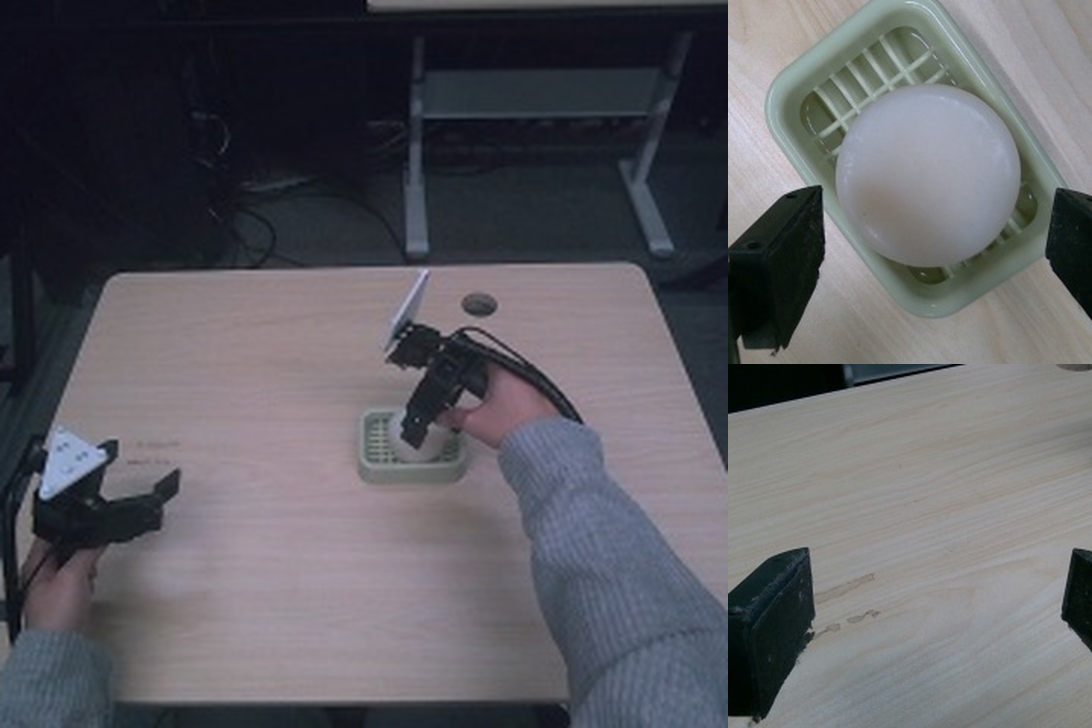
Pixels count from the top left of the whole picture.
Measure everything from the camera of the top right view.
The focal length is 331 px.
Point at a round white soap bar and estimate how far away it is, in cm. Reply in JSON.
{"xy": [928, 173], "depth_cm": 11.2}
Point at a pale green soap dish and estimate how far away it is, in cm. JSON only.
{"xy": [810, 76], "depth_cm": 13.3}
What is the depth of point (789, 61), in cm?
16.2
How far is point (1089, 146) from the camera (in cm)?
15.9
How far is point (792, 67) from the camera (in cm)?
13.0
